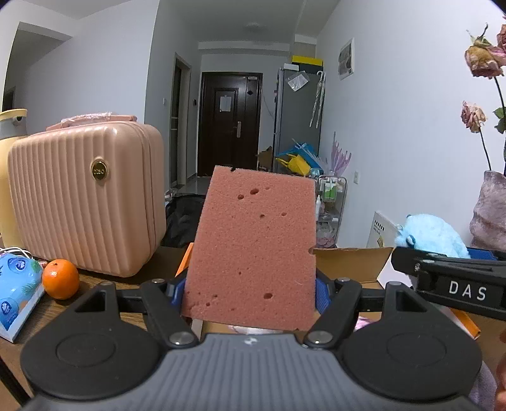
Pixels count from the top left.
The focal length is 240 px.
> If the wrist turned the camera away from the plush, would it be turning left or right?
Left
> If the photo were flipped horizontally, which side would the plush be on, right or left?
Left
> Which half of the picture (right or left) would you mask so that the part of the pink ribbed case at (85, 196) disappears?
Left
